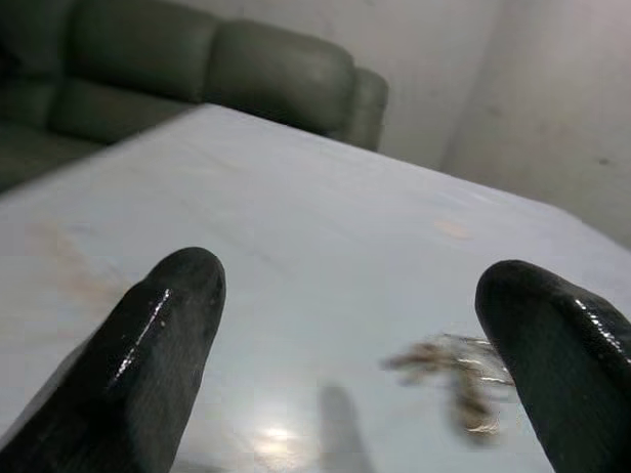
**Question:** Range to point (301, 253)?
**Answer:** 339 millimeters

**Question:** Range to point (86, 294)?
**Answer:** 223 millimeters

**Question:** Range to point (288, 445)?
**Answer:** 172 millimeters

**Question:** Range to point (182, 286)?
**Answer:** 80 millimeters

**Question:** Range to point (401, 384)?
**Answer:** 224 millimeters

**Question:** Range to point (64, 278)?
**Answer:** 230 millimeters

